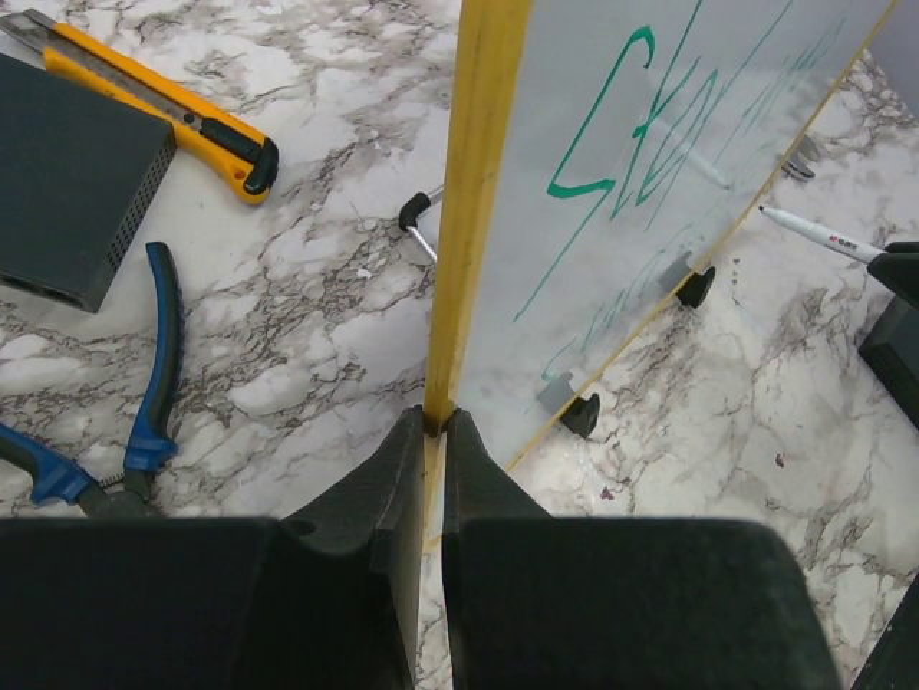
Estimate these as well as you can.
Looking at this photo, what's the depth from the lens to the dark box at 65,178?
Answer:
25.5 cm
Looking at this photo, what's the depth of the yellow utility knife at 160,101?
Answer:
29.1 cm
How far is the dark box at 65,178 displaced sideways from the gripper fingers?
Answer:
17.6 cm to the left
